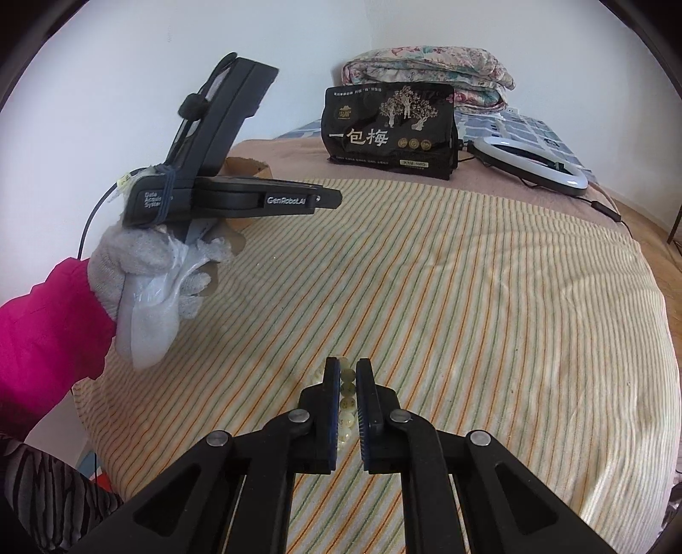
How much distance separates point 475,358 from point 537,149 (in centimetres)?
58.0

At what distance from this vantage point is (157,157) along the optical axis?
1.505ft

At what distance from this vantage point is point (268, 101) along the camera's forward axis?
2.255 ft

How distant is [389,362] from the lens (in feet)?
0.579

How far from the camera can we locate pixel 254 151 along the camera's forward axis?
59.4cm

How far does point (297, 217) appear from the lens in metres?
0.320

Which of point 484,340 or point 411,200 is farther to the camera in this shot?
point 411,200

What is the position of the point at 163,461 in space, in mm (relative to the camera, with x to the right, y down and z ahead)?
(-141, 129, 138)

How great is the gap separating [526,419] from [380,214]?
25.9 cm

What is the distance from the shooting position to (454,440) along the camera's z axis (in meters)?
0.069

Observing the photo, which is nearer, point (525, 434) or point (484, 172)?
point (525, 434)

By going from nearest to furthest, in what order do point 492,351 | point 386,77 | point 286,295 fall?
point 492,351 → point 286,295 → point 386,77

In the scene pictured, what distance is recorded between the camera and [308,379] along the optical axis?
0.582ft

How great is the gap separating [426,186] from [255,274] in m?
0.251

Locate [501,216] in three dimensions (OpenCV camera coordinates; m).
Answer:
(0.194, -0.098, 0.268)

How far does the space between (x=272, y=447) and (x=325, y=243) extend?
232 millimetres

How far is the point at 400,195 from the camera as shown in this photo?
0.322 m

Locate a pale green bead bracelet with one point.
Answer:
[348, 398]
